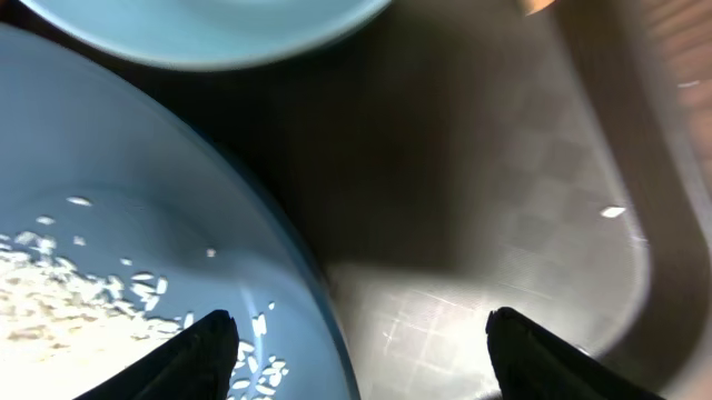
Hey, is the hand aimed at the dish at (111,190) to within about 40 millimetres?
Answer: No
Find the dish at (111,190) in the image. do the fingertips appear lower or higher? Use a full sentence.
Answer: The fingertips are lower in the image.
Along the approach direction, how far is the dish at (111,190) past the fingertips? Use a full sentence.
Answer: Along the gripper's pointing direction, the dish at (111,190) lies ahead of the fingertips by 39 millimetres.
